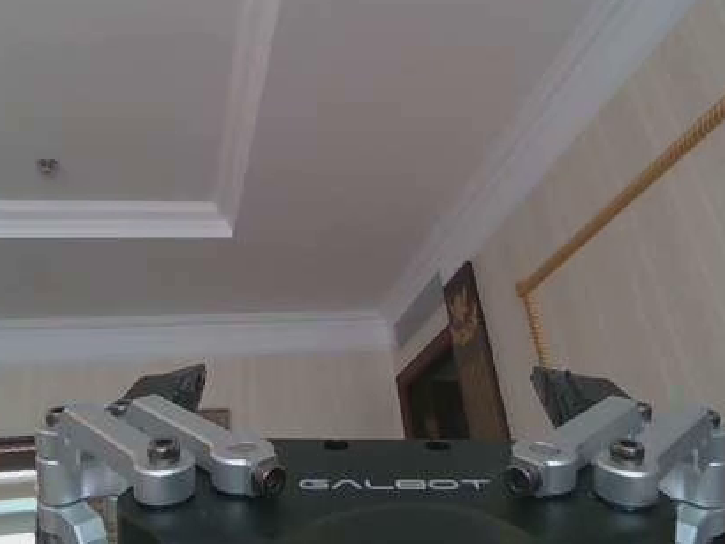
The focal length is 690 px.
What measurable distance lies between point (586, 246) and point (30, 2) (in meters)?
1.82

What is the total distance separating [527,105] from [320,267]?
4.697 feet

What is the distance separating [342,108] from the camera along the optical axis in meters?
2.33

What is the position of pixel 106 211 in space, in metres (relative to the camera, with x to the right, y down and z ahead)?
(-1.085, -0.260, 2.886)

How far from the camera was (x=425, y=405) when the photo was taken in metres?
3.84

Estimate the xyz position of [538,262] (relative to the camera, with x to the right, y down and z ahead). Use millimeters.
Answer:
(628, -39, 2509)

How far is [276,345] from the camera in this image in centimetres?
393.3

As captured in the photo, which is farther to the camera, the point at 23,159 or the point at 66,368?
the point at 66,368

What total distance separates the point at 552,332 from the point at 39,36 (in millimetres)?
1911

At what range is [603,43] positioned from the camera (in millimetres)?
2082

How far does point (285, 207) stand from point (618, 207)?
1.36 metres

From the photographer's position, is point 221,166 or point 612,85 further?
point 221,166

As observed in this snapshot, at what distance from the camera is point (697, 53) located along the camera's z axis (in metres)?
1.74

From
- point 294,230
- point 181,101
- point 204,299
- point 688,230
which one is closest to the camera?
point 688,230

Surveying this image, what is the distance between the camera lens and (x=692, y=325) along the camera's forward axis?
1.80 meters

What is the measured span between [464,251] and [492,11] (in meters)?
1.28

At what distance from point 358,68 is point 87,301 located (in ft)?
6.79

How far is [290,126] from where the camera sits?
237.7cm

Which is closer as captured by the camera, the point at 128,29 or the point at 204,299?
the point at 128,29

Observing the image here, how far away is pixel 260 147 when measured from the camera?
2.46 meters

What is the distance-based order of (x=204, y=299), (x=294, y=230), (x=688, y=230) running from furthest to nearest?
(x=204, y=299) > (x=294, y=230) > (x=688, y=230)

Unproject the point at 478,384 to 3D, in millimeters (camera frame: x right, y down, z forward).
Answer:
(483, 466, 2963)

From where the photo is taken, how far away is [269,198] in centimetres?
280.5
